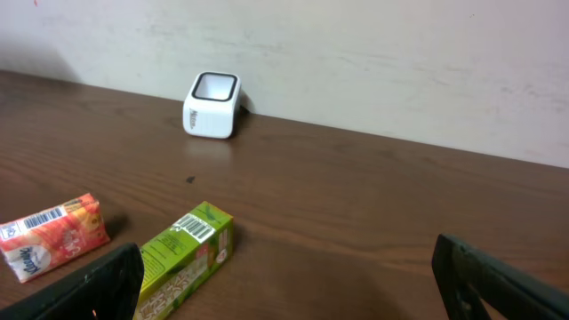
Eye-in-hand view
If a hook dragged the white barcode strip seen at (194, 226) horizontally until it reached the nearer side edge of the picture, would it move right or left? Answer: Left.
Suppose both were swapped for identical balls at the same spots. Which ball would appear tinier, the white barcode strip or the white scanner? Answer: The white scanner.
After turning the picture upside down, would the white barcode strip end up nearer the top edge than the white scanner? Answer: Yes.
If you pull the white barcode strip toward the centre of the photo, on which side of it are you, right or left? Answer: Right.
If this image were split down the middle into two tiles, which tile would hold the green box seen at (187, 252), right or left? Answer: Left.
